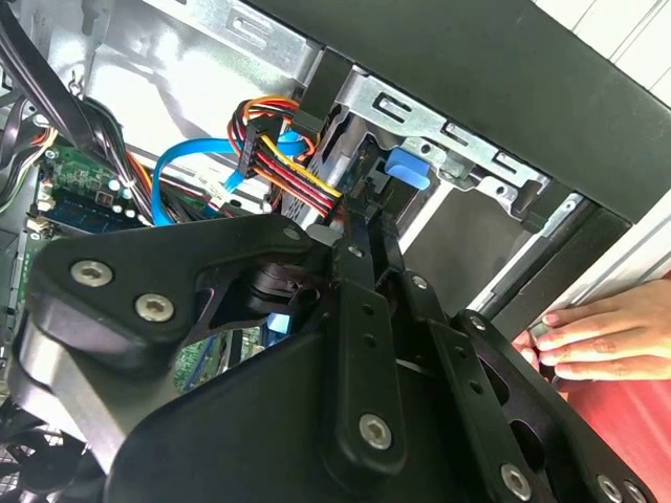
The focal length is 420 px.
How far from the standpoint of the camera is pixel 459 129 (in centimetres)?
13.4

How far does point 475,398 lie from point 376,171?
0.10m

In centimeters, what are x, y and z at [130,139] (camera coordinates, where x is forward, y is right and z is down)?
(29.6, -14.6, -7.8)

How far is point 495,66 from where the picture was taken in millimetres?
120

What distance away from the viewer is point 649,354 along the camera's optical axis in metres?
0.37

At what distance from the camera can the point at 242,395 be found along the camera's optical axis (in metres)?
0.07

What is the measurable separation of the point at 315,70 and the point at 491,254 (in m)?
0.13

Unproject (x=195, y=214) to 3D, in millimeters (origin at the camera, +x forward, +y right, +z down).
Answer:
(266, -89, -22)

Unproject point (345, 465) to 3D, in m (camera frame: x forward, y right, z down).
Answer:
(0.061, 0.002, 0.032)

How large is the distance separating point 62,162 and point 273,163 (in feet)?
0.70

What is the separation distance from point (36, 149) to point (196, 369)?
0.760 ft

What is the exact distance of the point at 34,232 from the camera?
0.31 meters

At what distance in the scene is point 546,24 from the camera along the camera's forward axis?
11.5 cm

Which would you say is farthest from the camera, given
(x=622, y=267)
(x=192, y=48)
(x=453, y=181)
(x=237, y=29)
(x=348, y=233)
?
(x=622, y=267)

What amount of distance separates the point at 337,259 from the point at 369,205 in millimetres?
49

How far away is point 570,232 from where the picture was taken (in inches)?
6.22

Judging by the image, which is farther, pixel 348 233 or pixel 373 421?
pixel 348 233

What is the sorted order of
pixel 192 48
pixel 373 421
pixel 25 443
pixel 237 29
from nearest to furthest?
pixel 373 421
pixel 237 29
pixel 192 48
pixel 25 443

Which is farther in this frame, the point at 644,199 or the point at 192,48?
the point at 192,48

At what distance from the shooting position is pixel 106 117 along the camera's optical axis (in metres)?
0.22

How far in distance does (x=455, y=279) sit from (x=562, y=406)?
0.13m

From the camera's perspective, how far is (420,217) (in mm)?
170

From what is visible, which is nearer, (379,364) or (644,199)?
(379,364)
